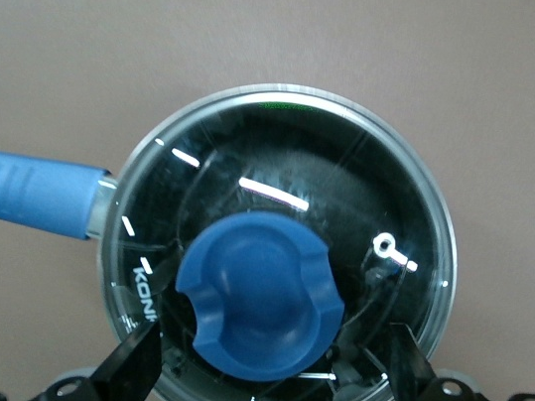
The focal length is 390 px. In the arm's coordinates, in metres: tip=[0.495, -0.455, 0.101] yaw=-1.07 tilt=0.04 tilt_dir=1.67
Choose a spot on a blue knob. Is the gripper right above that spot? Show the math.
Blue knob: at (259, 296)
Spot straight below the gripper: (275, 330)
Error right in the image ≈ -0.004 m
Error up in the image ≈ 0.019 m
Image right, in the arm's axes = (cos(yaw), sin(yaw)) = (cos(-1.07), sin(-1.07)) = (0.480, -0.877)
Image up, in the arm's axes = (-sin(yaw), cos(yaw)) = (0.877, 0.480)
Move = error right * image right + error up * image up = -0.004 * (0.480, -0.877) + 0.019 * (0.877, 0.480) = (0.015, 0.013) m
Goal = tip + move = (0.495, -0.455) + (0.015, 0.013) = (0.510, -0.442) m
Length of the move = sqrt(0.015^2 + 0.013^2) = 0.01985 m
Lined up (within 0.02 m)? 0.01985 < 0.02, so yes
